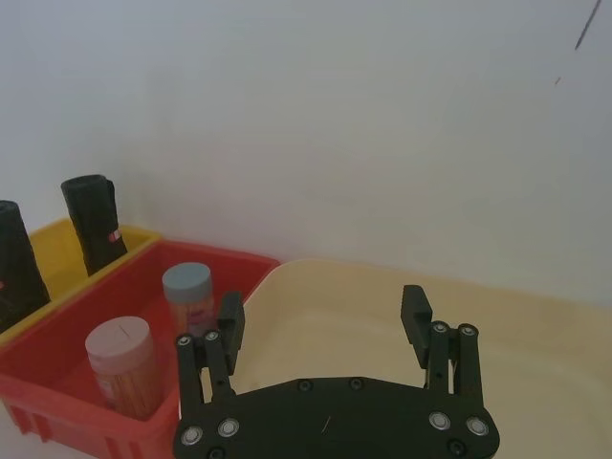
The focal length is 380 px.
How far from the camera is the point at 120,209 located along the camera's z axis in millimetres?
530

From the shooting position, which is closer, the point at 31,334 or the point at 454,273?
the point at 31,334

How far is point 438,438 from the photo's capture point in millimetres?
98

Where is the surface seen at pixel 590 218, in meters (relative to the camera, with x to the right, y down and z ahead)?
(0.248, -0.009, 0.326)

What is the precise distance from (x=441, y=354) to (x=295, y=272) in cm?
29.6

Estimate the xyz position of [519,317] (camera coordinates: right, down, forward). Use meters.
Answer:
(0.216, 0.091, 0.380)

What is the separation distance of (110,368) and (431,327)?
26.1 centimetres

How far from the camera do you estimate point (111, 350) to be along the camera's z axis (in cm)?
29.5

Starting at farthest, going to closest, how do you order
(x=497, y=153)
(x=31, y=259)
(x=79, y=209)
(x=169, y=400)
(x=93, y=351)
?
1. (x=79, y=209)
2. (x=31, y=259)
3. (x=497, y=153)
4. (x=93, y=351)
5. (x=169, y=400)

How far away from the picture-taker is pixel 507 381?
354 millimetres

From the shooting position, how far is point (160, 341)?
1.365ft

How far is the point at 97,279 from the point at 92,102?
23.0 cm

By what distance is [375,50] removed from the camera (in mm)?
333

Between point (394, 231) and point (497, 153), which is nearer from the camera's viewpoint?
point (497, 153)

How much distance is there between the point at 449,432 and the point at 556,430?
0.30 metres

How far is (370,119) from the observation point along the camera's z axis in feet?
1.18

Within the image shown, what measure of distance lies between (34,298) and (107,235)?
0.334 feet

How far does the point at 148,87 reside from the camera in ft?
1.42

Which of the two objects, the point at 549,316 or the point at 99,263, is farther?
the point at 99,263

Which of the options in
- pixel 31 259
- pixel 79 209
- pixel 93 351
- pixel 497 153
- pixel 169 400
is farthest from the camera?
pixel 79 209

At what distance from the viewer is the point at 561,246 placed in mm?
345

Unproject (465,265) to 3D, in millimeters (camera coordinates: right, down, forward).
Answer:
(164, 38, 389)

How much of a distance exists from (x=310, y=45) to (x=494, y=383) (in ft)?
1.19
